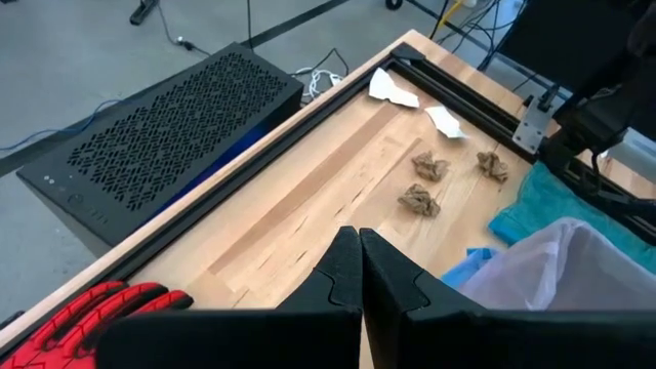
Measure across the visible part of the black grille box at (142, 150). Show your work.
Physical span ≈ 59.9 cm
Opposite edges: (63, 209), (266, 60)
Apparent span = √((266 − 63)² + (209 − 60)²) = 252 px
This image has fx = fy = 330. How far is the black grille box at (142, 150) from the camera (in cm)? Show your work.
Depth = focal length × physical span ÷ apparent span = 330 × 59.9 ÷ 252 = 78.4 cm
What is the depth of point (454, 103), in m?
0.670
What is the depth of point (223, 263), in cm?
41.1
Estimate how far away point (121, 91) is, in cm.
147.3
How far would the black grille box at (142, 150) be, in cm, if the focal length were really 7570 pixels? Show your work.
Depth = focal length × physical span ÷ apparent span = 7570 × 59.9 ÷ 252 = 1799.4 cm
